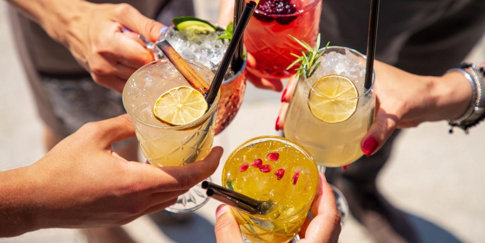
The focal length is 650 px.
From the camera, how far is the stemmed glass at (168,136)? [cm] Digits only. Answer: 55
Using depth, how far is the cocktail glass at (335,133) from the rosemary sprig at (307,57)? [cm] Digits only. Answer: 8
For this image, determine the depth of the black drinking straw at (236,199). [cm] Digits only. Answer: 53
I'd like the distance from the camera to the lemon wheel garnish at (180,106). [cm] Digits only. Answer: 56
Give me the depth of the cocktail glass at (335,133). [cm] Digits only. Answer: 61
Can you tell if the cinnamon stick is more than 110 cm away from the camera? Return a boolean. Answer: false
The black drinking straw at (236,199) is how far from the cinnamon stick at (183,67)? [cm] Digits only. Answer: 12
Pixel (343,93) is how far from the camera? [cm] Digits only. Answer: 60
